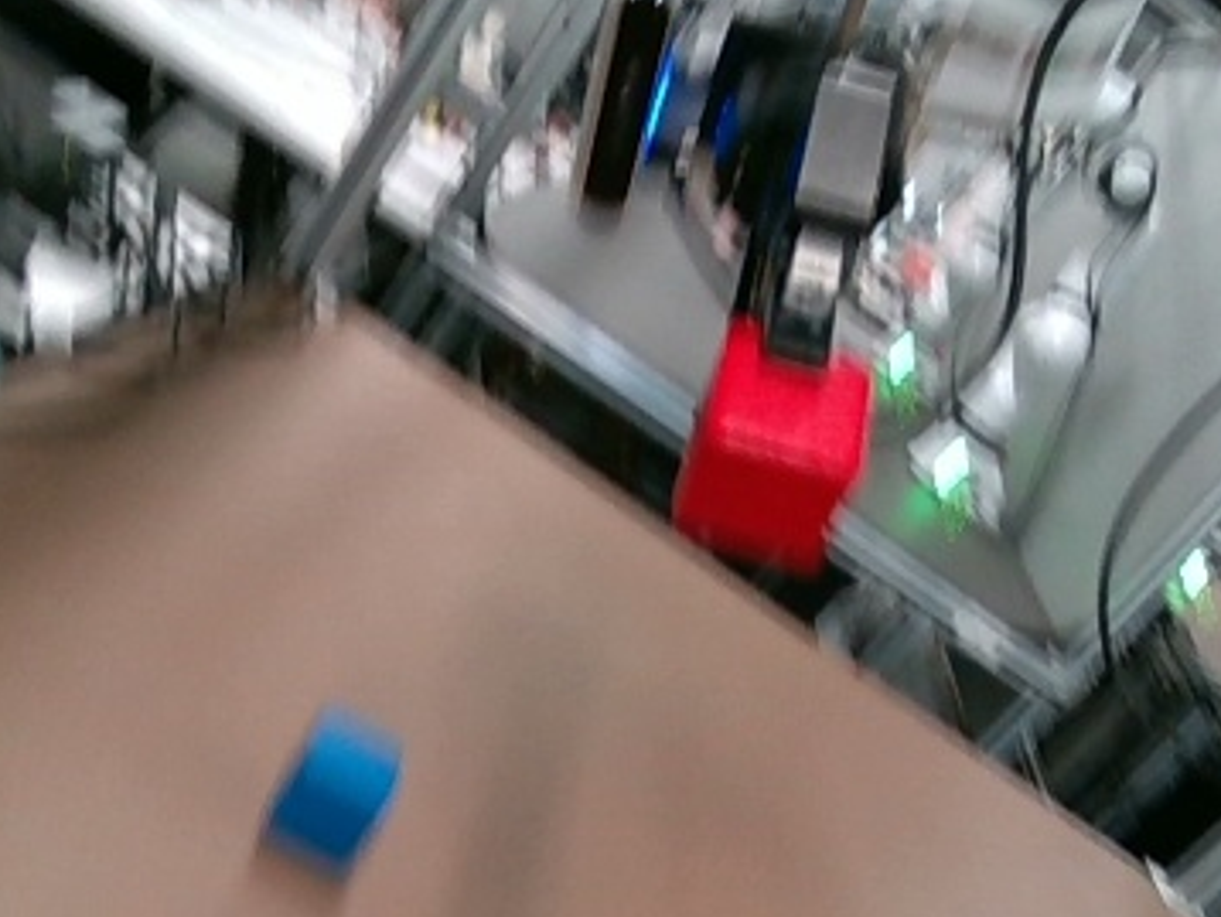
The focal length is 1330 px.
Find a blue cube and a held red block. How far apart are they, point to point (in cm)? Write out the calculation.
Blue cube: at (335, 789), depth ≈ 66.0 cm
Held red block: at (775, 448), depth ≈ 34.4 cm
Offset in the image plane ≈ 22.3 cm
Depth offset = 66.0 - 34.4 = 31.6 cm
Total distance = sqrt(offset in the image plane^2 + depth offset^2) = sqrt(22.3^2 + 31.6^2) = 38.7 cm
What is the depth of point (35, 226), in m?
1.048
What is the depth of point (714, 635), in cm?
126.1
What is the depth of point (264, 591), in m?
0.849
